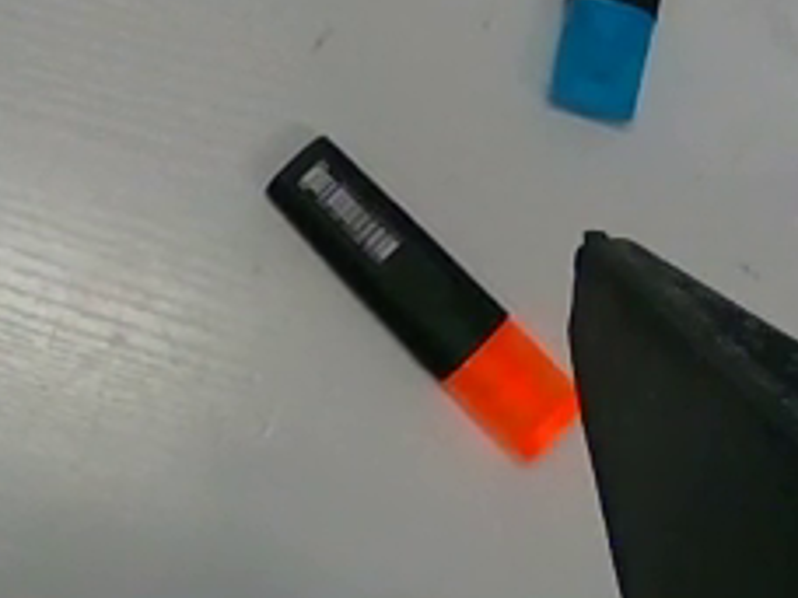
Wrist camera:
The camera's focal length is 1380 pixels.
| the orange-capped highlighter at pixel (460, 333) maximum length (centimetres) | 10 |
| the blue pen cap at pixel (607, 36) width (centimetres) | 3 |
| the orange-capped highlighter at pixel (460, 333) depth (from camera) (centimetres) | 37 |
